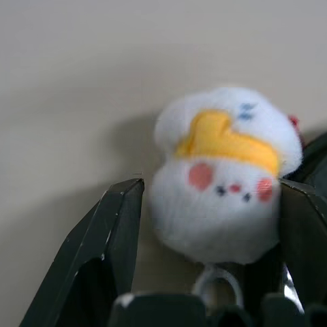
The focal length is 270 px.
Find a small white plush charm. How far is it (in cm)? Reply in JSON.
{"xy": [221, 198], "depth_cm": 8.5}
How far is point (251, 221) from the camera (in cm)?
8.7
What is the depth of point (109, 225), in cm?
6.9
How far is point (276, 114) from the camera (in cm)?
10.3
